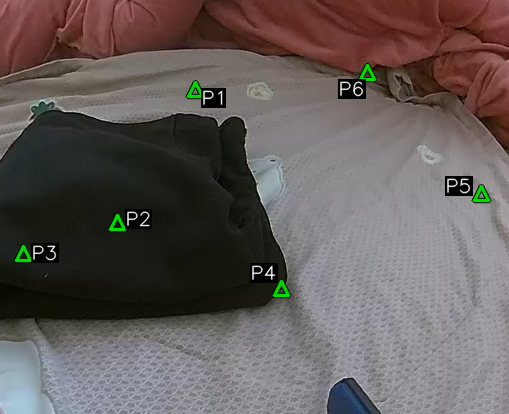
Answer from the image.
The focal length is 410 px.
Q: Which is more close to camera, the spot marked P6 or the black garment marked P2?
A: black garment marked P2
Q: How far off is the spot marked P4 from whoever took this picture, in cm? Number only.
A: 23.6
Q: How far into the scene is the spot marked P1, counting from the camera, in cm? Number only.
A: 54.0
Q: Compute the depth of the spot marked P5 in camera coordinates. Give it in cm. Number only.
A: 36.3
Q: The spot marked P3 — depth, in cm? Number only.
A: 20.0
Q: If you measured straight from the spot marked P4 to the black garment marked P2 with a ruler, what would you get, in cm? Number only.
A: 10.2
